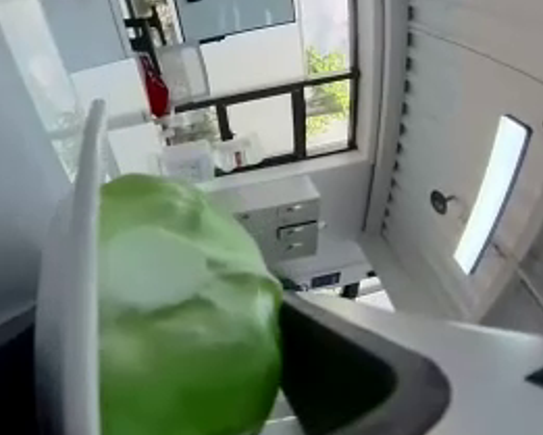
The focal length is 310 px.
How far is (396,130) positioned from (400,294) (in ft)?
5.95

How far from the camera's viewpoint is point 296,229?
3478 mm

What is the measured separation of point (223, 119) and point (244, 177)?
719mm

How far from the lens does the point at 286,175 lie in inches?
139.20

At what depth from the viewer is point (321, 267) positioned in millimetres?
4838

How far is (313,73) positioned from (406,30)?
0.99 meters

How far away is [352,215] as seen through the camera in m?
4.24

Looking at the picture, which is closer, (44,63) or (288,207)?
(44,63)

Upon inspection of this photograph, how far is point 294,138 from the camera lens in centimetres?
352.4

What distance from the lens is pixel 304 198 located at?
323.0 centimetres

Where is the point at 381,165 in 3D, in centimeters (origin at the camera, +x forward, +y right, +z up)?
(365.1, 125.6, 54.8)

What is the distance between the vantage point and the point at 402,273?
3965 millimetres

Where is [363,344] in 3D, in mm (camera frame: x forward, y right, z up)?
(102, 29, -39)

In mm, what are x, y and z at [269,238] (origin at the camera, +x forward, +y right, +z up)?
(3475, -19, -222)

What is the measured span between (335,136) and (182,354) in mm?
3813

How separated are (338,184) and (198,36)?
2.39 m

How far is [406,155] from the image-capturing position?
3411 millimetres

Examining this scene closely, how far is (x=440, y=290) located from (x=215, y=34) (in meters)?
3.29

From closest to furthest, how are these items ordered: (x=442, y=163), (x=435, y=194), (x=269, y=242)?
1. (x=435, y=194)
2. (x=442, y=163)
3. (x=269, y=242)

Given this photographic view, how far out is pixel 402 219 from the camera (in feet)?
12.67

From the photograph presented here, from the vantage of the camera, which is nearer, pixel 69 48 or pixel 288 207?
pixel 69 48

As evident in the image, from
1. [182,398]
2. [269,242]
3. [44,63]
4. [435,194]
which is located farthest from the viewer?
[269,242]

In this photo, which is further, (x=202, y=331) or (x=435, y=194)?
(x=435, y=194)
